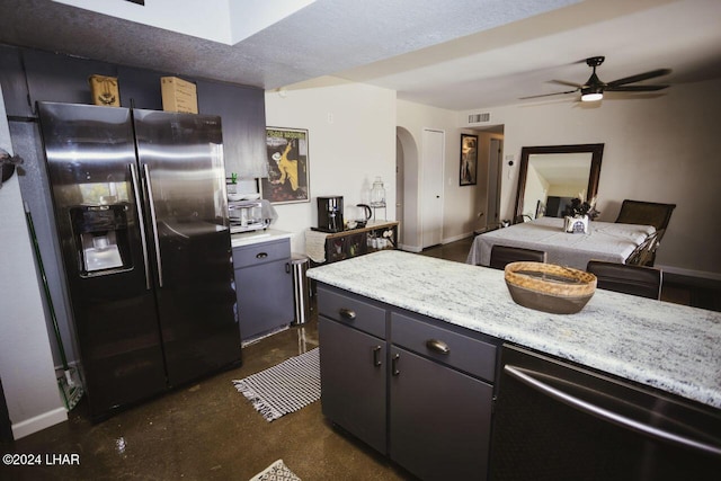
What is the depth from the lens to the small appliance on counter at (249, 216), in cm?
304.3
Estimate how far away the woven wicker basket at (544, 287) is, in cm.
132.1
